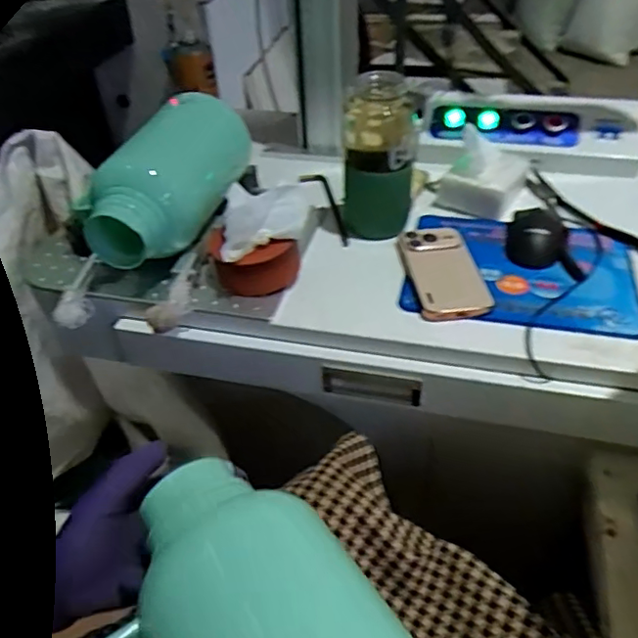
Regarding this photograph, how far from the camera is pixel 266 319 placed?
64.7 centimetres

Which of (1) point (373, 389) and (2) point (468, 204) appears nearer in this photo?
(1) point (373, 389)

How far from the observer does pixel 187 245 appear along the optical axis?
696 millimetres

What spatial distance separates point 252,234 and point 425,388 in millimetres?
249

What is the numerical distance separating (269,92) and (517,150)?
0.95 meters

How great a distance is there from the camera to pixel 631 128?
0.86 meters

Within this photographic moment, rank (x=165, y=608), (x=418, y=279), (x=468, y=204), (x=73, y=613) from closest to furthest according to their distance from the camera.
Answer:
(x=165, y=608)
(x=73, y=613)
(x=418, y=279)
(x=468, y=204)

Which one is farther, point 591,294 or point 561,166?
point 561,166

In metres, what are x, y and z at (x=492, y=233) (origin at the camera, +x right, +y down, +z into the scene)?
(0.217, -0.107, 0.749)

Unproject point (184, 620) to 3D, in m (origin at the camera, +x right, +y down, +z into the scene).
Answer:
(-0.078, 0.175, 0.347)

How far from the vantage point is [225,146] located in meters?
0.81

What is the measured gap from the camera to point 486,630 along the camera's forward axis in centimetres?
49.4

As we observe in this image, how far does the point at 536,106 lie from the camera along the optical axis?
0.89m

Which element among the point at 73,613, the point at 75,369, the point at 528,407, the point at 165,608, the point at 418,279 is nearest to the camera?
the point at 165,608

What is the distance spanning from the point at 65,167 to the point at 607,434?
986mm

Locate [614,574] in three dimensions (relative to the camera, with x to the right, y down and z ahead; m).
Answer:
(0.268, 0.232, 0.543)

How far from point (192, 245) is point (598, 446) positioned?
0.50 m

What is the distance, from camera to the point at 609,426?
59.1 cm

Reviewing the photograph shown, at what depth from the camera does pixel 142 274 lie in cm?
69.9

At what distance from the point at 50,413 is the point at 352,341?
0.65 m

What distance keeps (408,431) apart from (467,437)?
65 millimetres

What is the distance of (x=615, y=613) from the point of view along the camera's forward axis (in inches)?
20.47

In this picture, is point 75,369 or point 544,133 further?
point 75,369
